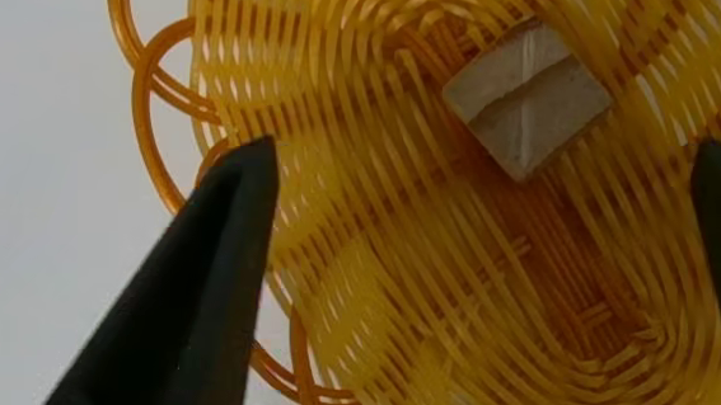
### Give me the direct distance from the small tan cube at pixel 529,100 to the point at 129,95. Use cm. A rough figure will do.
11

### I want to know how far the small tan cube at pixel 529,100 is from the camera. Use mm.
176

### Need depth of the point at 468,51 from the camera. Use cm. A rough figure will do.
19

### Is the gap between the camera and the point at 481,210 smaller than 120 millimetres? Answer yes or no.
no

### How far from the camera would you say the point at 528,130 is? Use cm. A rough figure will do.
18

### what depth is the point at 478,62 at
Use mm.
180

